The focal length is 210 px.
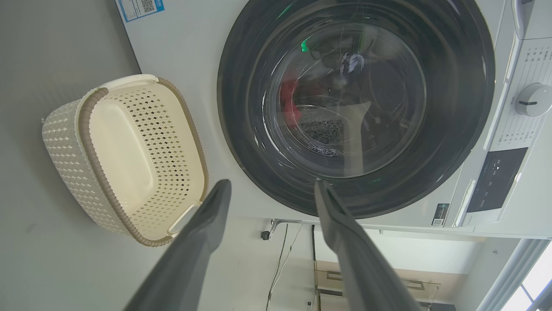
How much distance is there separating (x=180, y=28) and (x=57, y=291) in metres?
0.489

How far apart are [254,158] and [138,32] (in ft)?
1.052

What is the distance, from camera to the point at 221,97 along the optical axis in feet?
1.220

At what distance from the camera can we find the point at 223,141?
1.504 feet

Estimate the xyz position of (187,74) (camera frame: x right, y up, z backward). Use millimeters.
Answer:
(-172, 179, -402)

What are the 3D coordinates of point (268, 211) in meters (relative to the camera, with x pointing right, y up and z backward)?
(-0.020, -0.114, -0.538)

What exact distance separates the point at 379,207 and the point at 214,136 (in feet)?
1.243

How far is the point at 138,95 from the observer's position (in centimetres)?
37.3

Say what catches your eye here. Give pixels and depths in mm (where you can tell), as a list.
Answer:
- door (241, 130): 410 mm
- white knob (532, 100)

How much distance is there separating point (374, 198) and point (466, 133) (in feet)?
0.623

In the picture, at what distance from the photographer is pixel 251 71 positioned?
36.7cm

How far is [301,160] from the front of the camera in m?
0.460

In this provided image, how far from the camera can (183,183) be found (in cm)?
46.8

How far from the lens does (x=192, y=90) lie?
41.5cm

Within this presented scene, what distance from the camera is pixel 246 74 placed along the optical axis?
0.365 m
